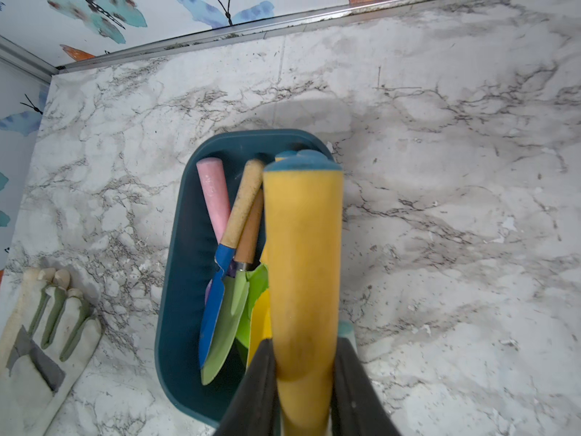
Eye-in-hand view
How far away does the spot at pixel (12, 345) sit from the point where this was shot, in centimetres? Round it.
39 cm.
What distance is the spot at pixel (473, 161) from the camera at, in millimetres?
224 mm.
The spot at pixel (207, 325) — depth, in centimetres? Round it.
25 cm.
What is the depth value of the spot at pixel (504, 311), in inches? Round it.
8 in.
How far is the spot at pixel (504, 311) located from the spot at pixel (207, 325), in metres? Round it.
0.27 m.
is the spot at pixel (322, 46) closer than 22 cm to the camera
No.
